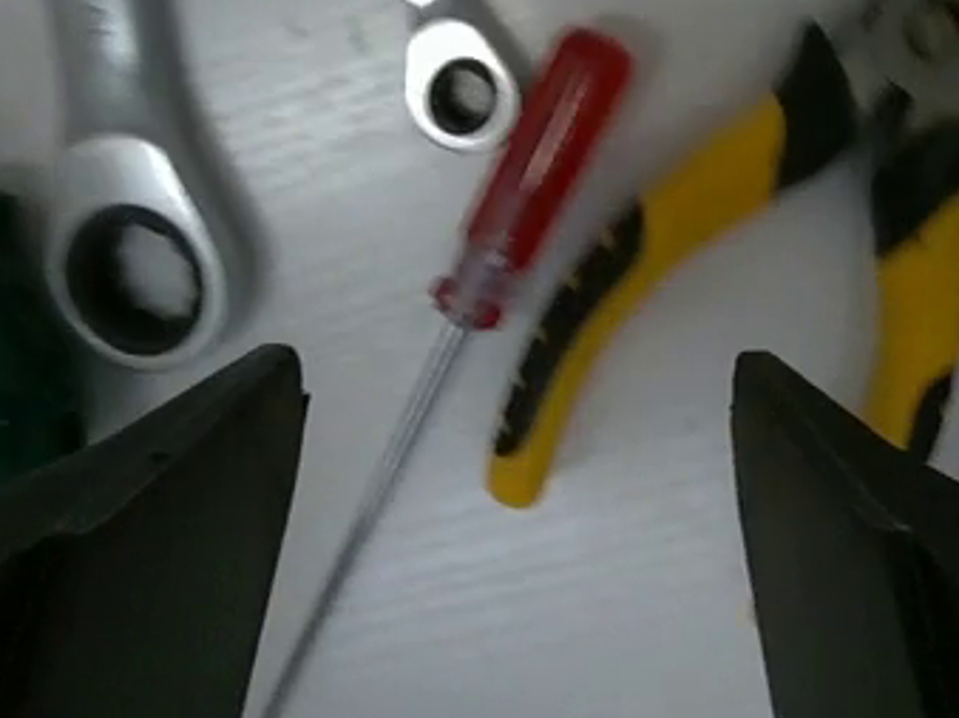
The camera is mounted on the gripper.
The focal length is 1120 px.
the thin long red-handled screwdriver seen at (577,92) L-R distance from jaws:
Right by 0.009 meters.
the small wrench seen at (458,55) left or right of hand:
Left.
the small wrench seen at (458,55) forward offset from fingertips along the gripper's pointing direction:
0.060 meters.
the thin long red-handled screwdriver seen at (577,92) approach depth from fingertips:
0.050 meters.
